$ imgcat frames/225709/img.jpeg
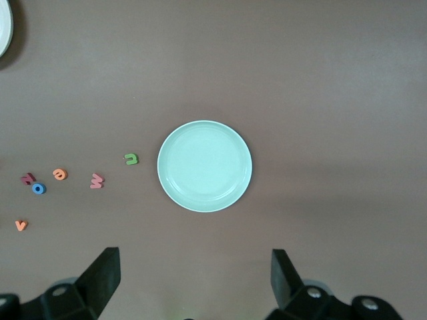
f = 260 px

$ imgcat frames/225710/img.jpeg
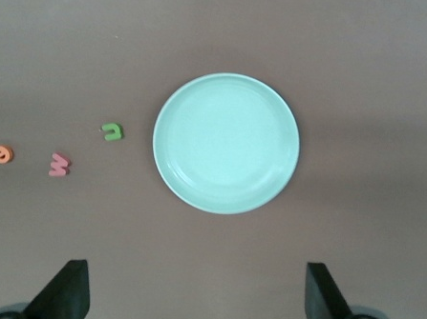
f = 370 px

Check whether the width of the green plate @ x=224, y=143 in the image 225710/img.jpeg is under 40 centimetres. yes
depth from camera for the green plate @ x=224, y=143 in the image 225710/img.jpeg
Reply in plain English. About 52.1 centimetres.
